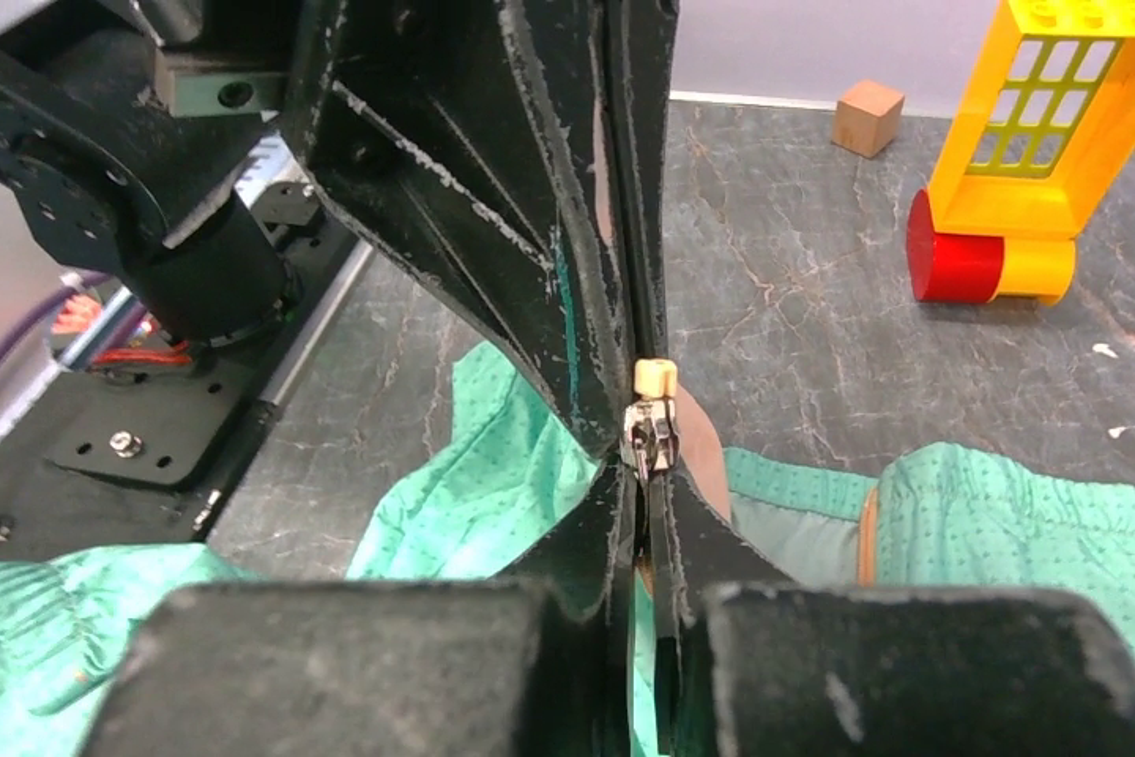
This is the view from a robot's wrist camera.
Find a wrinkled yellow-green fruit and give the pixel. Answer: Wrinkled yellow-green fruit not found
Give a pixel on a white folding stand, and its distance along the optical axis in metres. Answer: Can't see any white folding stand
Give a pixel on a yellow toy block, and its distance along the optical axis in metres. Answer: (1075, 142), 0.289 m
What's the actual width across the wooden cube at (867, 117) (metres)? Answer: 0.040 m
